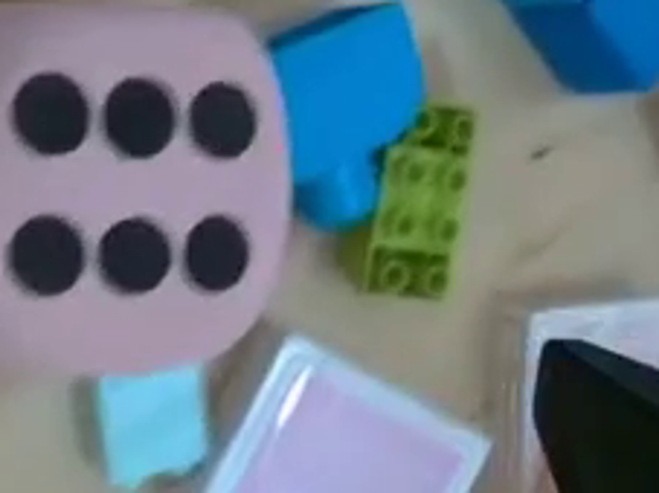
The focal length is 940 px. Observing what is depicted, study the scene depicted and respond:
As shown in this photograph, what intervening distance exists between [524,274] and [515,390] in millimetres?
41

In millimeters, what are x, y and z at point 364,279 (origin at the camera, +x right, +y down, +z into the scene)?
(10, 10, 304)

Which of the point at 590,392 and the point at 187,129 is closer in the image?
the point at 590,392

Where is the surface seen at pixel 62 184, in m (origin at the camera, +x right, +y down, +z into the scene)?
(-0.054, -0.013, 0.185)

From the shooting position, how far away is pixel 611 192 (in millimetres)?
377

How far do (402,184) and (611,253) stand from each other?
0.383ft

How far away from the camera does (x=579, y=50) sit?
0.334 metres

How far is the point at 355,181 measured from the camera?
0.287m

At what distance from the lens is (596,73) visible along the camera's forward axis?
0.339 m

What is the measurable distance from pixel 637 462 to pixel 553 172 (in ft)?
0.892

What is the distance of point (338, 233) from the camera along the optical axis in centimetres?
31.5

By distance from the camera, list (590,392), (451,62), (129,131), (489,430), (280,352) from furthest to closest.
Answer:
1. (489,430)
2. (451,62)
3. (280,352)
4. (129,131)
5. (590,392)

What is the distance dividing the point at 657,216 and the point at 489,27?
10.9cm

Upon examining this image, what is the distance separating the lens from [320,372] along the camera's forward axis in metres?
0.298

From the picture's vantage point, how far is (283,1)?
29.2cm

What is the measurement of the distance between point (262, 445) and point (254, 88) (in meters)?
0.126

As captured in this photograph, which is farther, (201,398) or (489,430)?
(489,430)

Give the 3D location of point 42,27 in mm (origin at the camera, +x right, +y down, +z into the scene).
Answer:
(-58, -45, 183)

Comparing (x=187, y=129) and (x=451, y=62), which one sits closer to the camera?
(x=187, y=129)

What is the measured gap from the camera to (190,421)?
28.2cm

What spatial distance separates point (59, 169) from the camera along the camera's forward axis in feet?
0.603

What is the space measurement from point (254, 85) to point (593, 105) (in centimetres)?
19.4

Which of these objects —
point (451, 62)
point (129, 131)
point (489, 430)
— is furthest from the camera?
point (489, 430)
